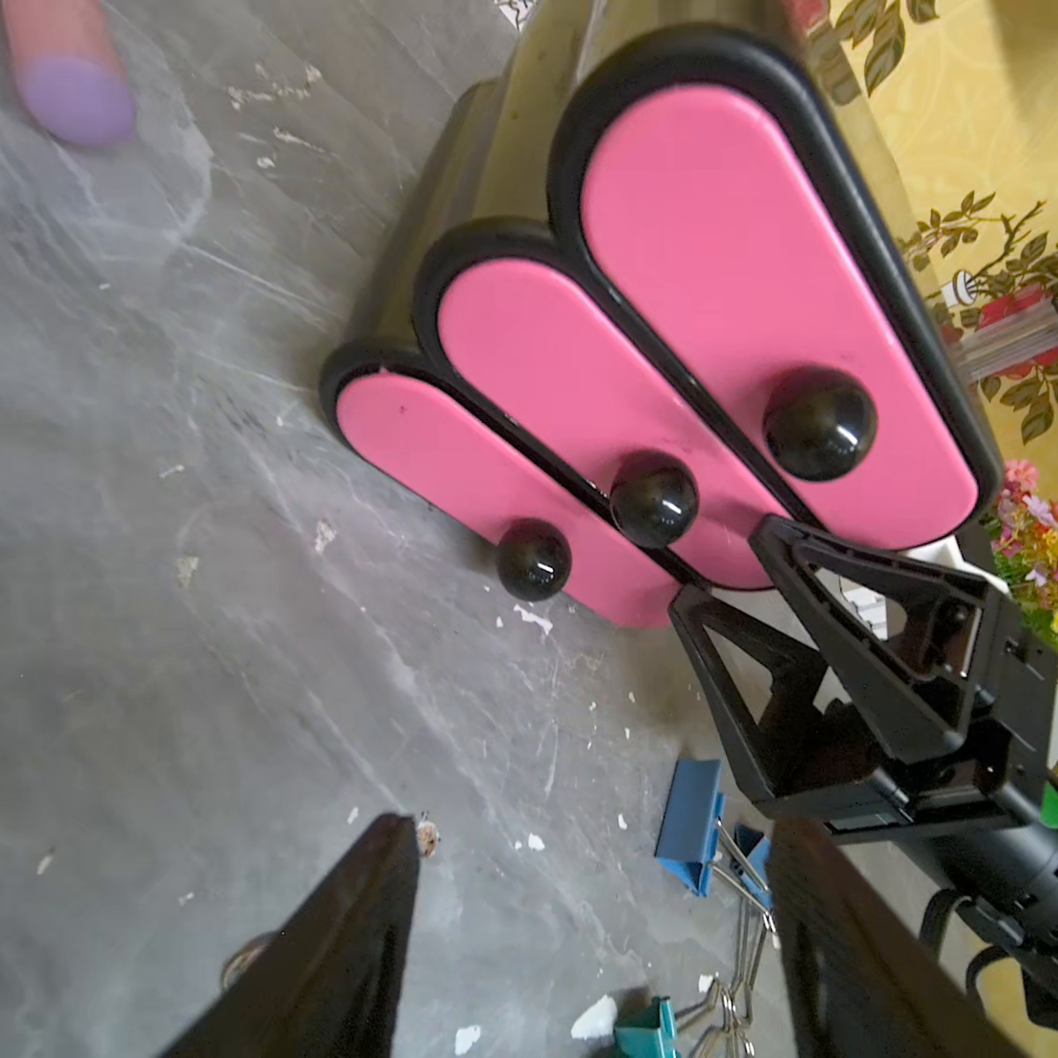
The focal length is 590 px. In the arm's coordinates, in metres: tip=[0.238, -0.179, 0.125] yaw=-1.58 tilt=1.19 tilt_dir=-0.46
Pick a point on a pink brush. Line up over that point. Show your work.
Pink brush: pixel (71, 75)
Spot straight below the gripper: (267, 859)
Offset right in the picture ~ -0.113 m
Offset up in the picture ~ 0.174 m
Picture right, in the arm's axes = (cos(yaw), sin(yaw)) = (cos(-1.58), sin(-1.58)) = (-0.009, -1.000)
Picture up, in the arm's axes = (-sin(yaw), cos(yaw)) = (1.000, -0.009)
Move = offset right * picture right + offset up * picture up = -0.113 * (-0.009, -1.000) + 0.174 * (1.000, -0.009) = (0.175, 0.111) m
Goal = tip + move = (0.238, -0.179) + (0.175, 0.111) = (0.413, -0.068) m
Distance to move = sqrt(0.175**2 + 0.111**2) = 0.207 m
Lined up before the move (within 0.02 m)? 0.207 >= 0.02, so no
